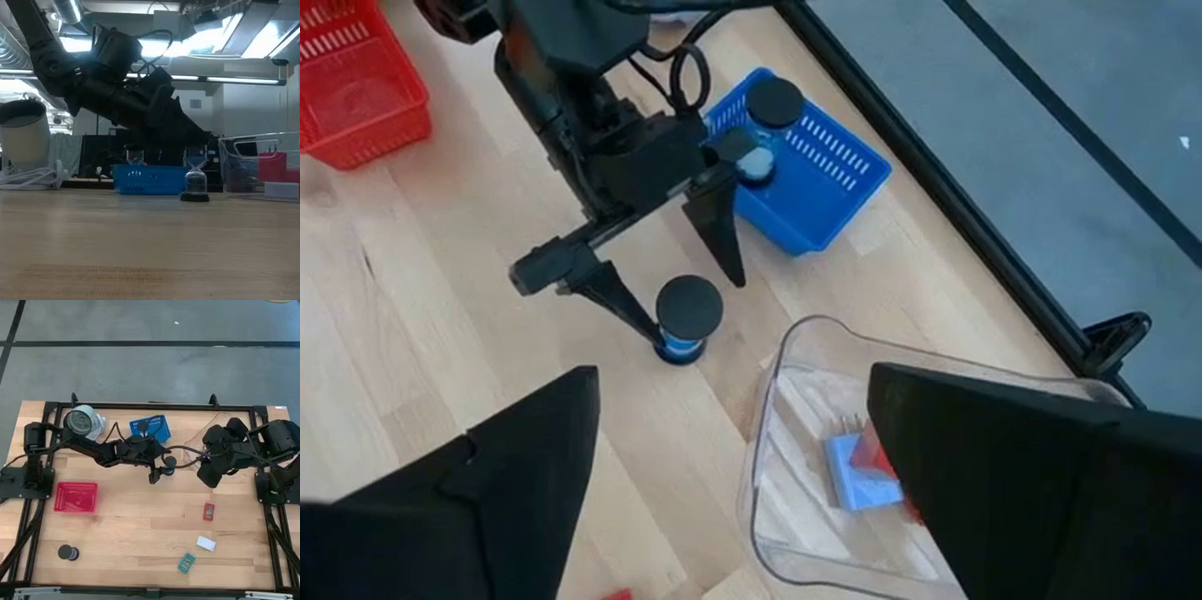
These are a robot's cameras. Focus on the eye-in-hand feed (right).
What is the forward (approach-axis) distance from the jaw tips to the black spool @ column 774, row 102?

358 mm

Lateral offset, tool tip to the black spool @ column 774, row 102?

right by 55 mm

